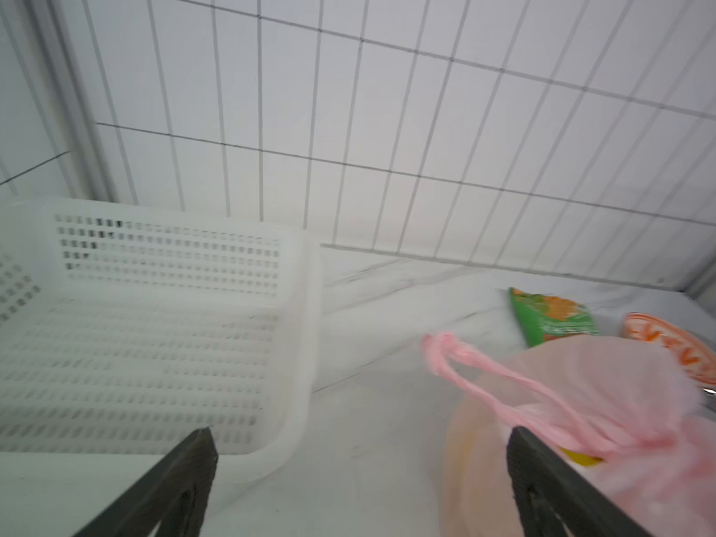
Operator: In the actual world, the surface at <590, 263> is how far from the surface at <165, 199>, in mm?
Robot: 839
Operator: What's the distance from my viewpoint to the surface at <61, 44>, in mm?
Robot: 391
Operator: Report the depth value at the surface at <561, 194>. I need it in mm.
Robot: 553
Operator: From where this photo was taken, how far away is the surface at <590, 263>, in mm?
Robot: 634
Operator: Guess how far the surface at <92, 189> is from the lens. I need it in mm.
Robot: 482
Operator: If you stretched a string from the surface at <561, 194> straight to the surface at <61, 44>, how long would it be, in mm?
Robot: 791
